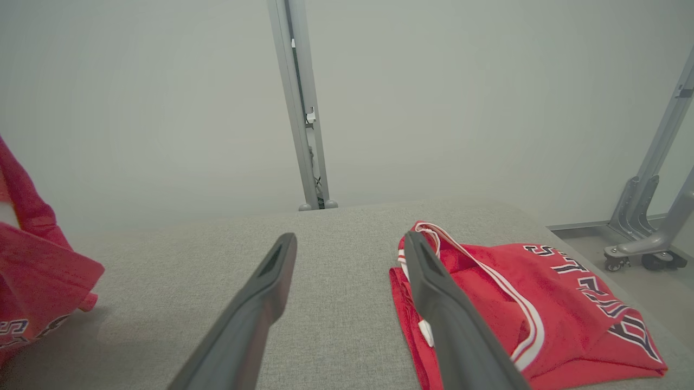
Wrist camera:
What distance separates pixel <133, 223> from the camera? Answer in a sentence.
The camera sees pixel <133, 223> at a depth of 0.778 metres.
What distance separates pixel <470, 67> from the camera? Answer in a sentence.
The camera sees pixel <470, 67> at a depth of 0.630 metres.
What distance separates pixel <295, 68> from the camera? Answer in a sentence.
The camera sees pixel <295, 68> at a depth of 0.631 metres.
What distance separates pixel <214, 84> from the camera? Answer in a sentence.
The camera sees pixel <214, 84> at a depth of 0.622 metres.
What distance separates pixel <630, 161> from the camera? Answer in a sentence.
The camera sees pixel <630, 161> at a depth of 0.753 metres.
